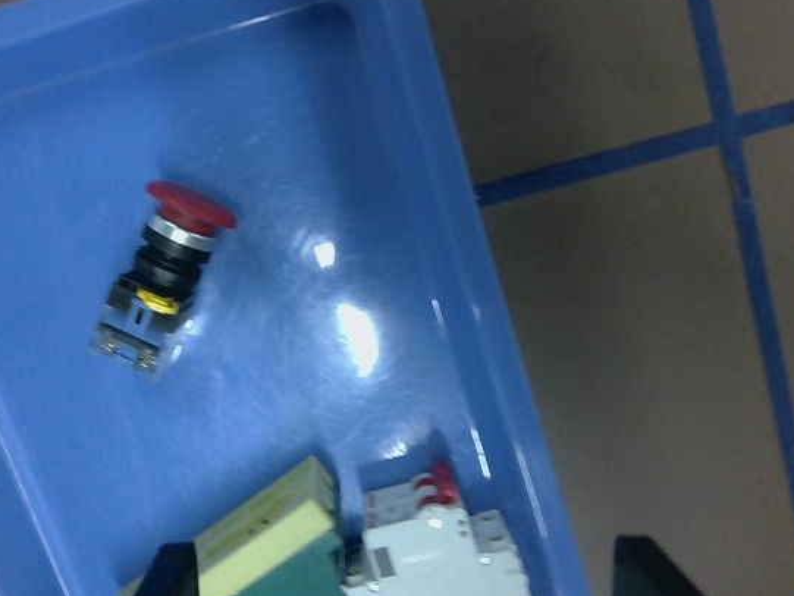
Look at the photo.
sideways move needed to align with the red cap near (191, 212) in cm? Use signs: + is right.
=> -7
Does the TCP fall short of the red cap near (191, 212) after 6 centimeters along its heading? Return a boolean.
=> True
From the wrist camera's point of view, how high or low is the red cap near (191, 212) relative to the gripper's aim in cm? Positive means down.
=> -8
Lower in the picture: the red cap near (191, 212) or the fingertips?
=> The fingertips
